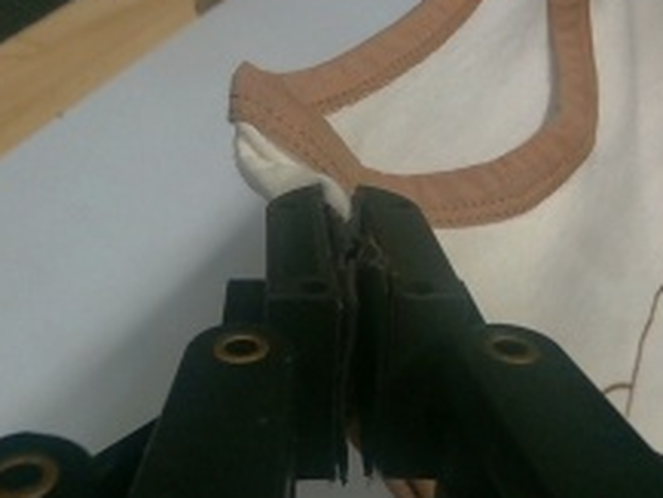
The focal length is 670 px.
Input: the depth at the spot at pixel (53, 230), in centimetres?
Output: 27.6 centimetres
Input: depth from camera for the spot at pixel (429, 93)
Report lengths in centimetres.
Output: 15.9 centimetres
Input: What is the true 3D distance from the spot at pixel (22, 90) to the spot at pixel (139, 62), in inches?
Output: 2.9 inches
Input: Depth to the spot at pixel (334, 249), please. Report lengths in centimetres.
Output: 9.6 centimetres
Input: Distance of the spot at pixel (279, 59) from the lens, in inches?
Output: 13.9 inches
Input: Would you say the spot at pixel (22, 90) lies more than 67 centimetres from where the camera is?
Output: No
